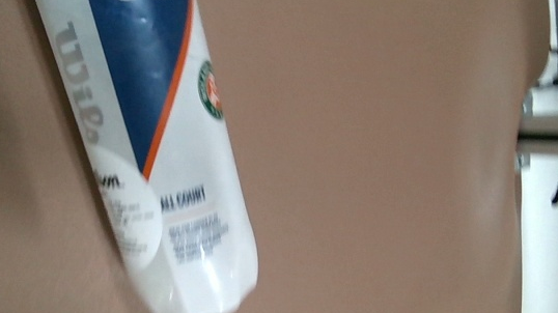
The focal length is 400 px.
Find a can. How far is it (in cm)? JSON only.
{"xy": [148, 143], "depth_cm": 19.8}
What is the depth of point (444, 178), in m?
0.390
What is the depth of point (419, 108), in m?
0.362
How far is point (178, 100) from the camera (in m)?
0.198
